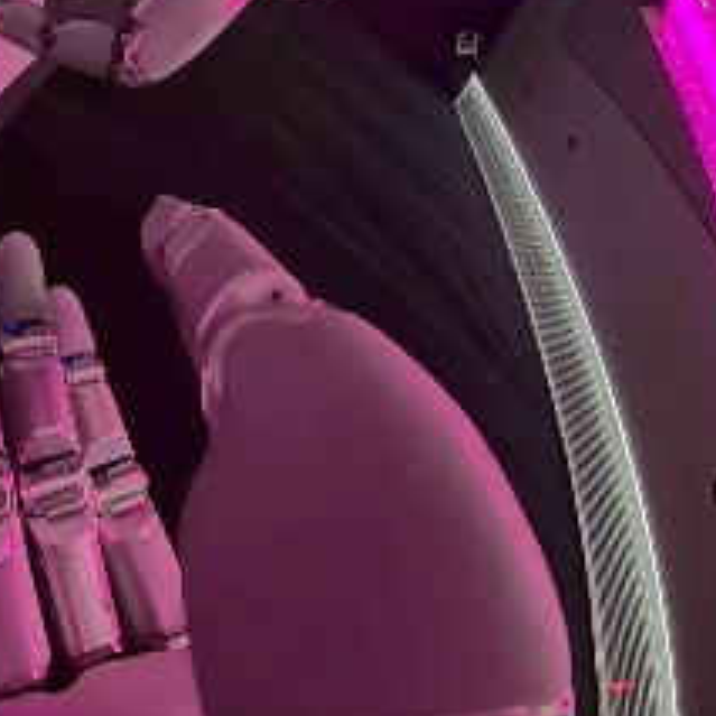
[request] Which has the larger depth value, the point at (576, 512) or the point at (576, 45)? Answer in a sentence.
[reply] It would be the point at (576, 45).
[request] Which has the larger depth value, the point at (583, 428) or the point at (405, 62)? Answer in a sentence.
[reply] It would be the point at (405, 62).
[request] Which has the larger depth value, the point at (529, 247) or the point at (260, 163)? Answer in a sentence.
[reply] It would be the point at (529, 247).
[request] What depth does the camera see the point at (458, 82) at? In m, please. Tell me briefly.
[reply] About 3.32 m.
